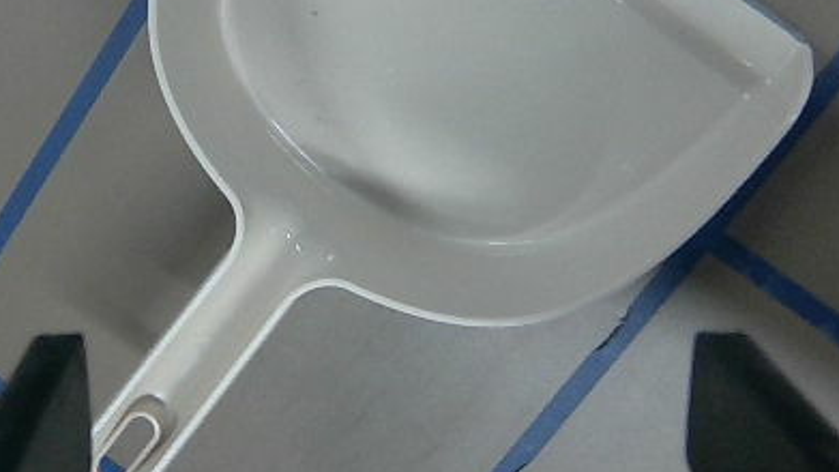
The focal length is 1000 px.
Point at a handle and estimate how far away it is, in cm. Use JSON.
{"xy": [269, 264], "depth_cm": 35.5}
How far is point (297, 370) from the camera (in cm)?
42.4
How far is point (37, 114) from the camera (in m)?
0.426
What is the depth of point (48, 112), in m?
0.425
